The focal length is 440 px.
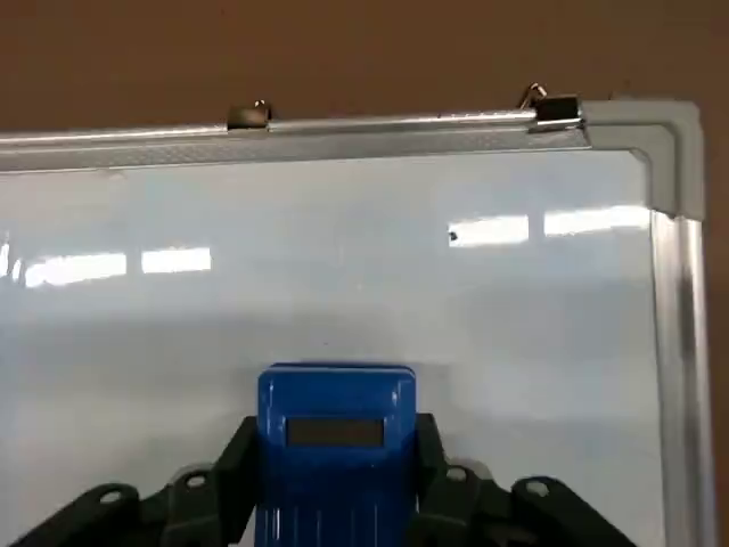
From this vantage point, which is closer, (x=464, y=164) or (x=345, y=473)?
(x=345, y=473)

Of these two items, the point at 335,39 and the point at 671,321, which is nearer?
the point at 671,321

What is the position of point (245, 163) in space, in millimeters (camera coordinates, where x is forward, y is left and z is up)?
(179, 49, 45)

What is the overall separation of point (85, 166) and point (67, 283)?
0.160 ft

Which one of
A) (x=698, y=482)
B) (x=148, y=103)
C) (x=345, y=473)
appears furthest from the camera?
(x=148, y=103)

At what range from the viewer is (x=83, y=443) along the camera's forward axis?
0.18 metres

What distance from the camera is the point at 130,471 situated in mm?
178

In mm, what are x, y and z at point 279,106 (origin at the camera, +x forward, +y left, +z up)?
(190, 37, 73)

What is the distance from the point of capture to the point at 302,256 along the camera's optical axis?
17.7 cm

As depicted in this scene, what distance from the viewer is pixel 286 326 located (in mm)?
177

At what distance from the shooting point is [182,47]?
0.19 m

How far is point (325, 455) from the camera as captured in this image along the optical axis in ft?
0.42

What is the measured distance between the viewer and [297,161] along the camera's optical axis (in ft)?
0.58

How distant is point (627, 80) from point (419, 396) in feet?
0.52

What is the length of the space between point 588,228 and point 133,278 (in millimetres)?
183

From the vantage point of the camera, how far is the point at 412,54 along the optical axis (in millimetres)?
188

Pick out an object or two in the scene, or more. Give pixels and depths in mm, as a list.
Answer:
- eraser (337,456): 129 mm

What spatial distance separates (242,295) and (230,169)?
5.2 centimetres
